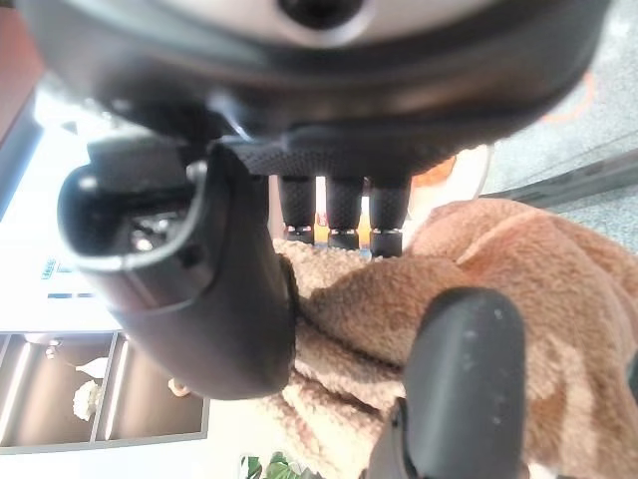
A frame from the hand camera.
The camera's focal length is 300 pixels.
Between the surface at [91, 36] and the surface at [298, 401], how far is it? Roughly is fine. 10 centimeters
From the camera's viewpoint, is the surface at [602, 386] closer in than the surface at [298, 401]? yes
Compare the depth of the surface at [198, 321] and the surface at [91, 36]. Which is farther? the surface at [198, 321]
What is the distance between the camera and the surface at [415, 333]? Roughly is fine. 8 centimeters
how far away is the surface at [282, 155] from the camera in this shot
Roughly is fine. 7 centimeters
Depth reading at the surface at [621, 417]? Roughly is fine. 7 centimeters
